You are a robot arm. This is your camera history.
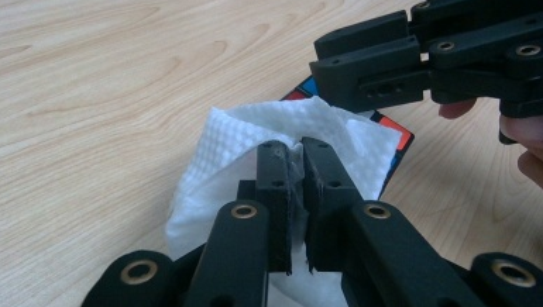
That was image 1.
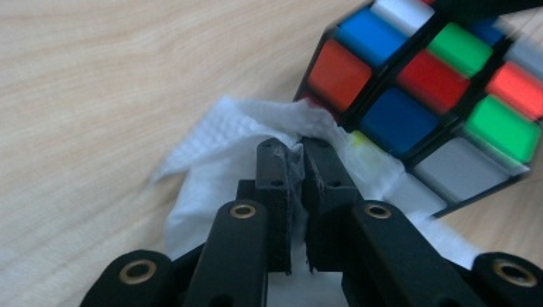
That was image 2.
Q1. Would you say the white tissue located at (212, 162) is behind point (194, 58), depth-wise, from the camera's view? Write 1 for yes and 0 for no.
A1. 0

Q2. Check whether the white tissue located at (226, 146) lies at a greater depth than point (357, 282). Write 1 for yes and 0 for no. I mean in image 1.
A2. 1

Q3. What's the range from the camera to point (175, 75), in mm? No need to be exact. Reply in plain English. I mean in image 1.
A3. Somewhere near 207 millimeters.

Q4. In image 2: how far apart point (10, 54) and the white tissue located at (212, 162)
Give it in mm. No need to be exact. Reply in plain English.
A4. Looks like 94 millimeters.

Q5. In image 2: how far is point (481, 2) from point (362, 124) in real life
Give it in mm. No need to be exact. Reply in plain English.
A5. The distance is about 43 millimeters.

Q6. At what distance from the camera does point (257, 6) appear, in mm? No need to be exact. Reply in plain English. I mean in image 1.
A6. That's 282 millimeters.

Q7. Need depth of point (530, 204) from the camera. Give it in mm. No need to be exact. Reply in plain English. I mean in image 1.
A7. 207 millimeters, roughly.

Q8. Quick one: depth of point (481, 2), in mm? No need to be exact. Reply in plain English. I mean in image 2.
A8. It's roughly 80 millimeters from the lens.

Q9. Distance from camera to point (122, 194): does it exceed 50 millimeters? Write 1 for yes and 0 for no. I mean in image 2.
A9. 1

